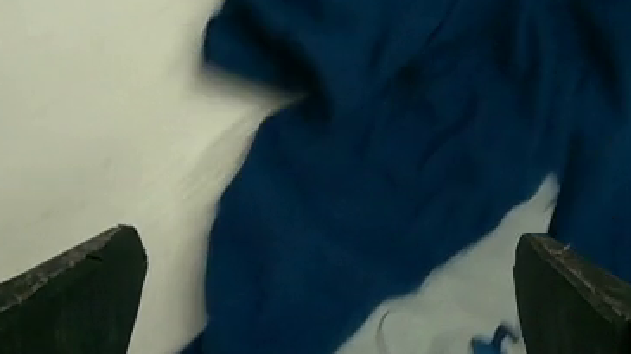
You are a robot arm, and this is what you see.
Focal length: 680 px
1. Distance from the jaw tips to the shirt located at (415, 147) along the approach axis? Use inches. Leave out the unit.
6.3
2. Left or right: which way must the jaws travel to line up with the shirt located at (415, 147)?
right
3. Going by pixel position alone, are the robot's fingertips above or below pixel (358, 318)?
above
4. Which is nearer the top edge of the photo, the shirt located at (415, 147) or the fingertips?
the shirt located at (415, 147)
